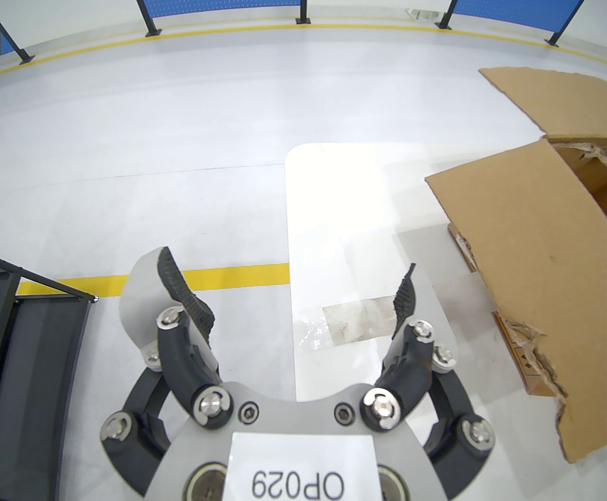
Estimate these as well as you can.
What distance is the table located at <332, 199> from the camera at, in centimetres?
92.5 cm

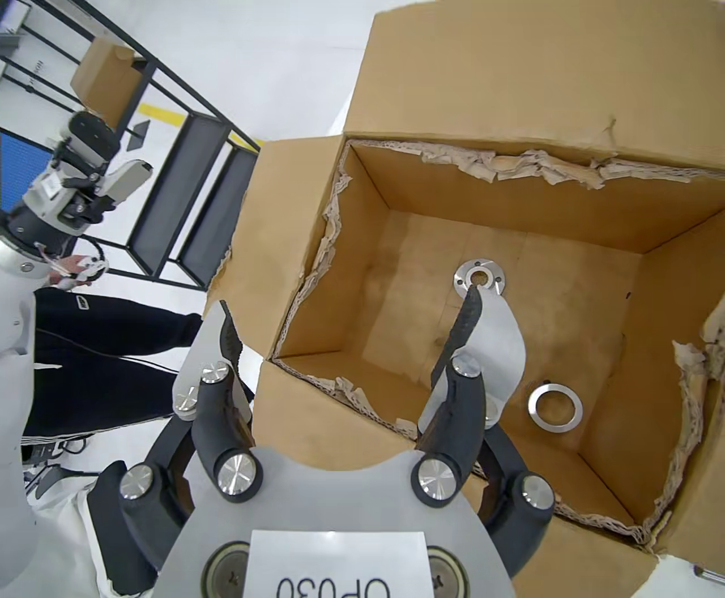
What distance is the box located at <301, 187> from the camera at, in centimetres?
30.1 cm

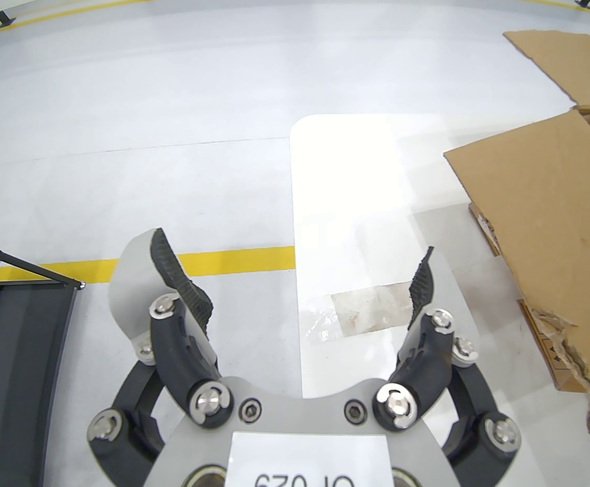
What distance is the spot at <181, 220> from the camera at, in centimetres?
106.3 cm

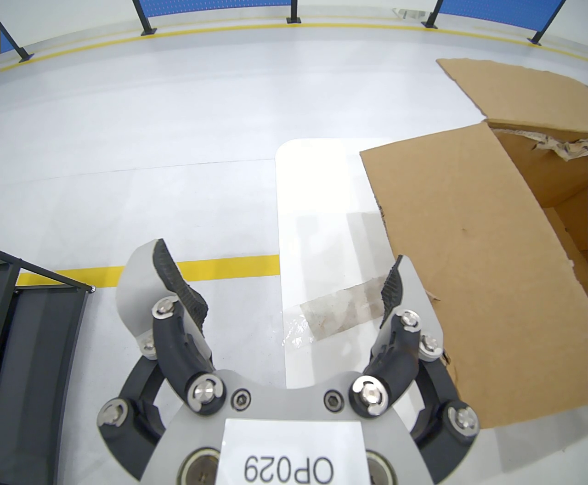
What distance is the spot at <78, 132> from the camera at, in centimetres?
135.2 cm

